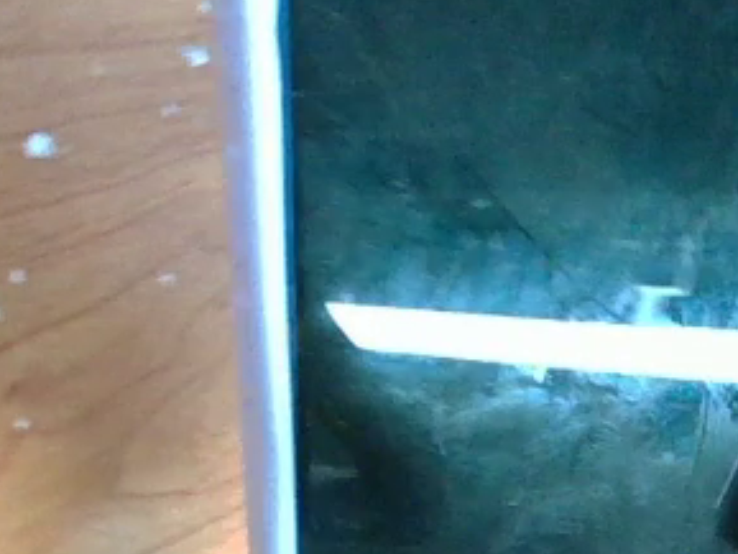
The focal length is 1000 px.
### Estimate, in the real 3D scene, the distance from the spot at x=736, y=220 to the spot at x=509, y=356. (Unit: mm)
30 millimetres.

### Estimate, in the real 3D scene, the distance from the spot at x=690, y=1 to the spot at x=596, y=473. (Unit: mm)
50 millimetres.

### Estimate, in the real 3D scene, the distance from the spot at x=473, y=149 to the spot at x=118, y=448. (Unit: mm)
95 millimetres.

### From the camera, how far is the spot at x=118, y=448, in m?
0.163 metres.

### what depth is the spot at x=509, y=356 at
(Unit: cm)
10.2 centimetres.

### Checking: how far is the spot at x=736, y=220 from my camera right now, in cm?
11.0 centimetres.

